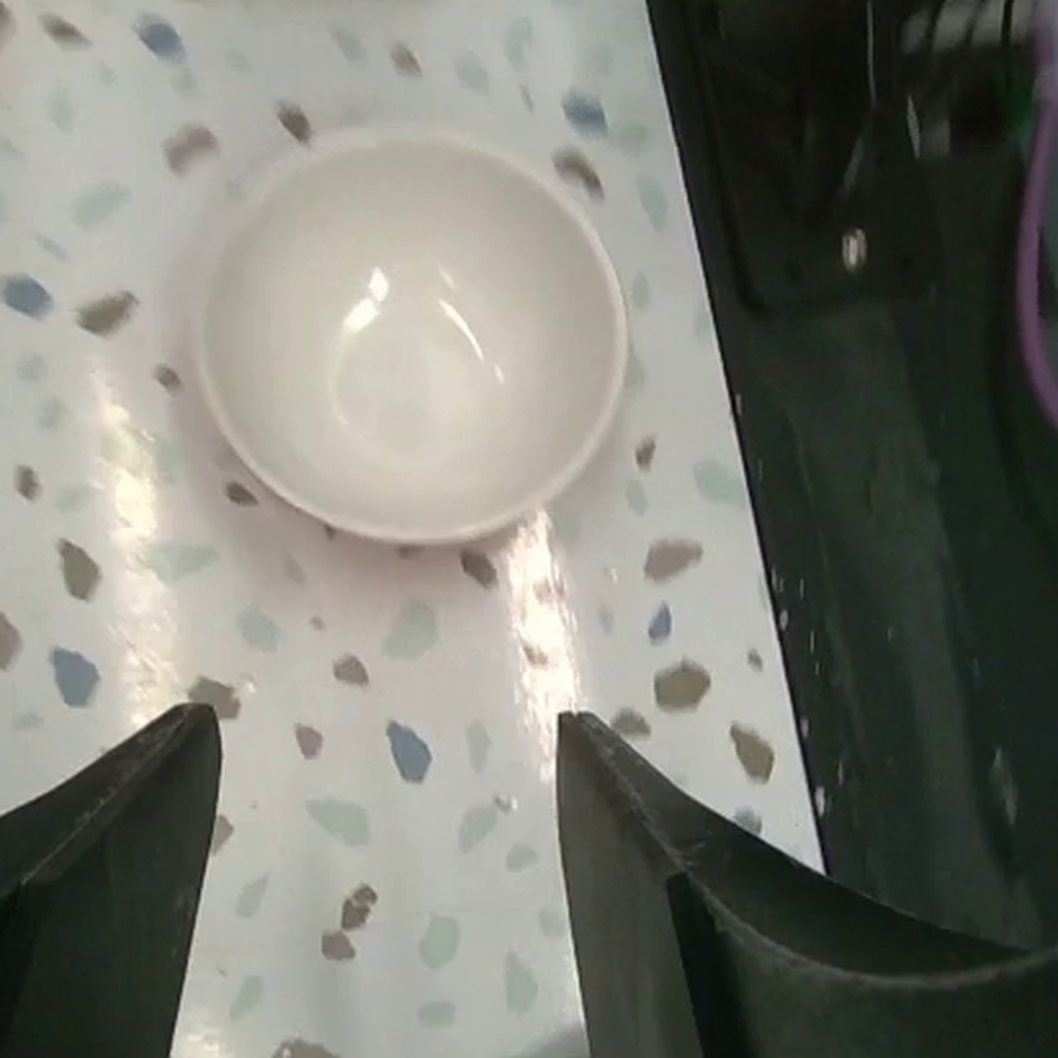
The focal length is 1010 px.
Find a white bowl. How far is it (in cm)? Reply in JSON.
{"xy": [410, 307], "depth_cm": 32.8}
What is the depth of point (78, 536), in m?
0.306
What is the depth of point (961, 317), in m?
0.342
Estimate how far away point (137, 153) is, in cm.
32.7
